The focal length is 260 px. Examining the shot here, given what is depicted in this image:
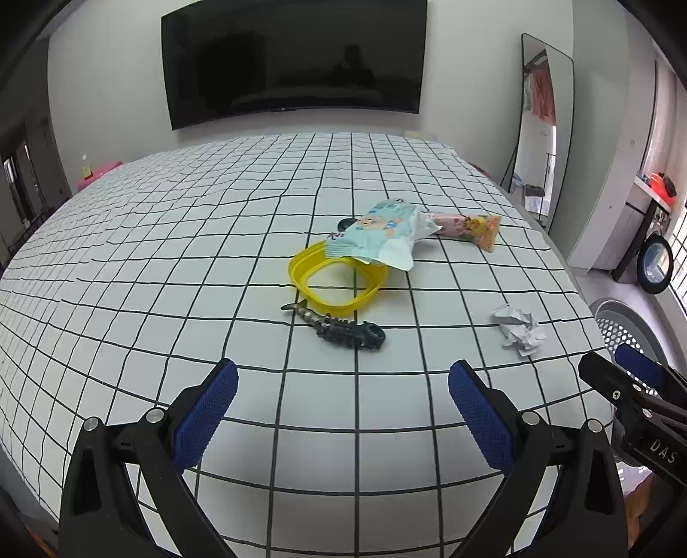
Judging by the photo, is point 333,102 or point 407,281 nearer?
point 407,281

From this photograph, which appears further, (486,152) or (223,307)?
(486,152)

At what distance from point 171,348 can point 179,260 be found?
113 mm

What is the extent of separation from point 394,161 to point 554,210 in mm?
1558

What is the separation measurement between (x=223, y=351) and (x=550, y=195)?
73.92 inches

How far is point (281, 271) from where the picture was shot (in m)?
0.232

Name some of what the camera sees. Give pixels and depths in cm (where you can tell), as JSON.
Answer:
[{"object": "black grid", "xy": [214, 240], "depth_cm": 26.6}, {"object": "large dark flat television", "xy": [296, 59]}]

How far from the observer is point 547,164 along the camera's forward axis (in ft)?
3.613

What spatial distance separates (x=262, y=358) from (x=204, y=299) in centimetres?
8.4

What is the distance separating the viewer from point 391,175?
39.9cm

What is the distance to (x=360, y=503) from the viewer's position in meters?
0.107

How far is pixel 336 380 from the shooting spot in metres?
0.161

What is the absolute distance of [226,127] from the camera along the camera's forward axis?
1206mm

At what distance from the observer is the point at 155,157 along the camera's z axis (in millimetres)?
595

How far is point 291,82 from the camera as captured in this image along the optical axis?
1.012 meters

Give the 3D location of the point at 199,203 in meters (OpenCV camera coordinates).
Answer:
(-0.212, -0.124, 0.332)

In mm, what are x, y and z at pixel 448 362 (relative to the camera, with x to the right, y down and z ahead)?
(74, 53, 171)

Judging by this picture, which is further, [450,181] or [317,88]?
[317,88]
